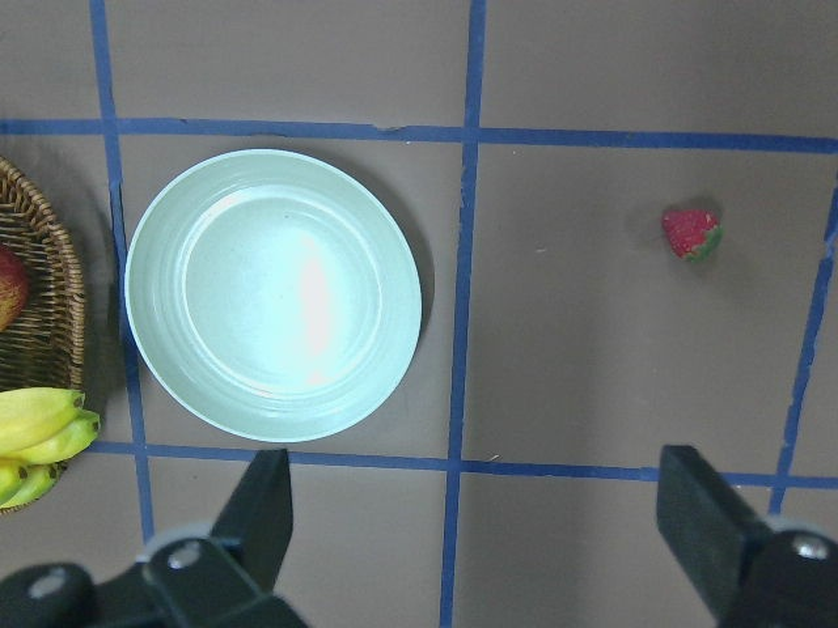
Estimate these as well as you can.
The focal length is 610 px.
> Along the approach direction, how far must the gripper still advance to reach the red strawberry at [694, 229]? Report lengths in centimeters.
23.1 cm
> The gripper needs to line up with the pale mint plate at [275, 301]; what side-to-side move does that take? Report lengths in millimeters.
123 mm to the left
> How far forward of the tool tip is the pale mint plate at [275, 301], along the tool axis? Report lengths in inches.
10.3 in
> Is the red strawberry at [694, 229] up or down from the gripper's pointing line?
up
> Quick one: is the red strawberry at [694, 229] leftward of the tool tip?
nope
